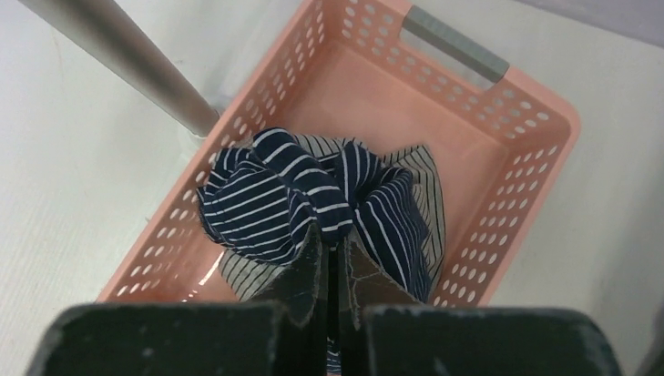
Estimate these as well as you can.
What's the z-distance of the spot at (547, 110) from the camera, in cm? Maybe 27.1 cm.
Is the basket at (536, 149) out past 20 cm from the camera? yes
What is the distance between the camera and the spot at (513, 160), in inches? About 12.9 in from the camera.
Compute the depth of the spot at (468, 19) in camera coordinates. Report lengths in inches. It's about 14.2 in away.
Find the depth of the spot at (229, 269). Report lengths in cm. 29.1 cm from the camera.
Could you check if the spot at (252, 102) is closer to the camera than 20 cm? no
